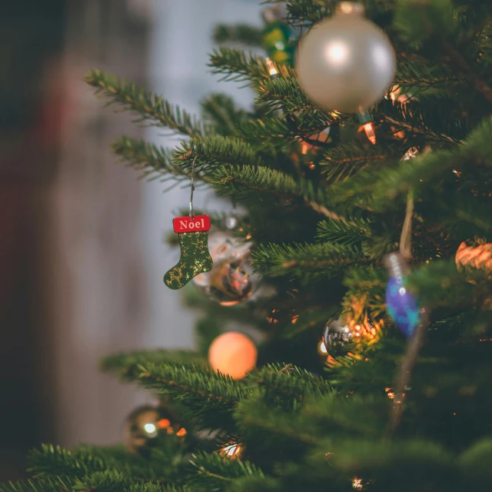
Query: Camera-to-blue light bulb ornament at (400, 296) range in centimetres?
Result: 40.3
Query: Wider than 4 cm? I mean the round ball ornament at (228, 270).
Result: yes
Query: From end to end, how long is the glittery green stocking ornament at (190, 250) in centimetres?
Result: 5.1
